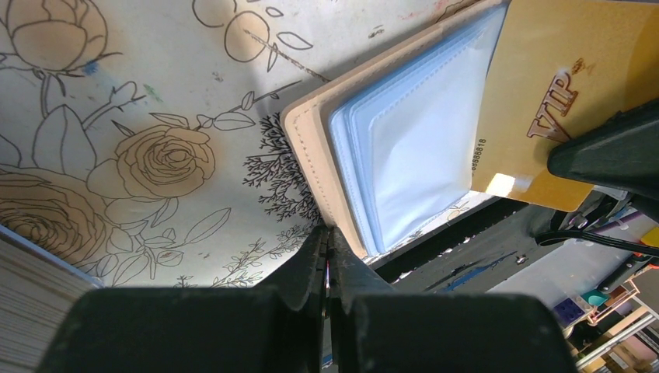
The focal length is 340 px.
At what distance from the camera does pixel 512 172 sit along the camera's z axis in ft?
0.49

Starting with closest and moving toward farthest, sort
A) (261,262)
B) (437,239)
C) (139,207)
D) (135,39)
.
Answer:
(135,39), (139,207), (261,262), (437,239)

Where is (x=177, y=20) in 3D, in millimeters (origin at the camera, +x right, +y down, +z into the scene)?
(-35, -39, 76)

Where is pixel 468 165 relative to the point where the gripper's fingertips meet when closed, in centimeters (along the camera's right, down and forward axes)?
(6.6, -3.0, 0.5)

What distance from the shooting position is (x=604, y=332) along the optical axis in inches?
127.34

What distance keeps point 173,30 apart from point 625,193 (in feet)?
1.14

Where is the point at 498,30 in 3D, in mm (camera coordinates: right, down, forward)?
(58, -55, 115)

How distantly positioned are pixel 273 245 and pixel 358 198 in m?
0.04

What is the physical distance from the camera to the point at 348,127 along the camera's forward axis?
10.7 centimetres

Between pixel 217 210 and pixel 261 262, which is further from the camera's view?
pixel 261 262

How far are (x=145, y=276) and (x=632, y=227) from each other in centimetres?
57.4

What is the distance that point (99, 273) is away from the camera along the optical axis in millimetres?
112

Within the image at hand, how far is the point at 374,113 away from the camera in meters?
0.11

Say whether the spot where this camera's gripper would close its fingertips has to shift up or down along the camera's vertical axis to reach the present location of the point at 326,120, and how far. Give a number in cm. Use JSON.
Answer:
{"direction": "up", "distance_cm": 4.1}

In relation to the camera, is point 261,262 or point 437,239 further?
point 437,239

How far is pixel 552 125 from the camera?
0.420 ft

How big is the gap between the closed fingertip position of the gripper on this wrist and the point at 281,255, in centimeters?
2.2

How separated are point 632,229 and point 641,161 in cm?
45.8

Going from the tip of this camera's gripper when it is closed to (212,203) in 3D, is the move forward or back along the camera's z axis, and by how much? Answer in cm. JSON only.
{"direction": "back", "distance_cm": 3.5}

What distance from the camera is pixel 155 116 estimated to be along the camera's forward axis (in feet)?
0.29

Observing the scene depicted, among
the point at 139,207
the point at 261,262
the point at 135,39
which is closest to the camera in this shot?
the point at 135,39

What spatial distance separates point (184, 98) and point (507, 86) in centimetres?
11.2

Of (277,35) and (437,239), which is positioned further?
(437,239)

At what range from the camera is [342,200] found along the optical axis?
0.13 meters

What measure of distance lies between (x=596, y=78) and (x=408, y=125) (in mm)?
65

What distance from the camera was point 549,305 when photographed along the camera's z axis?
550 mm

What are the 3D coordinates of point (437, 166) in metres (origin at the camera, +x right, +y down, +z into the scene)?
(0.046, -0.010, 0.144)
